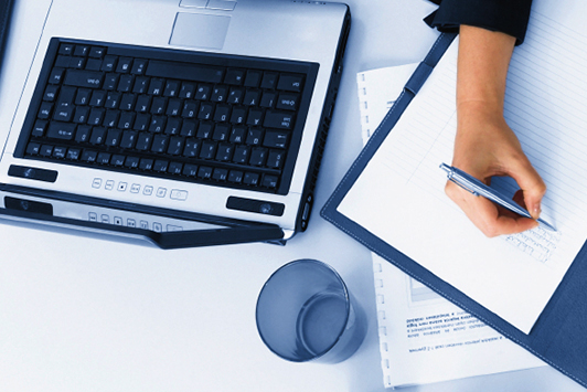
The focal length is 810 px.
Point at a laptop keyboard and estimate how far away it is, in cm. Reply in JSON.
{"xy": [169, 115], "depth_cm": 93.2}
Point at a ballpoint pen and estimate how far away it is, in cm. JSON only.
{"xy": [488, 192], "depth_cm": 70.9}
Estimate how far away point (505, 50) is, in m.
0.84
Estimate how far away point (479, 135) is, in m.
0.80
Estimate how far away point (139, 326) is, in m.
0.91
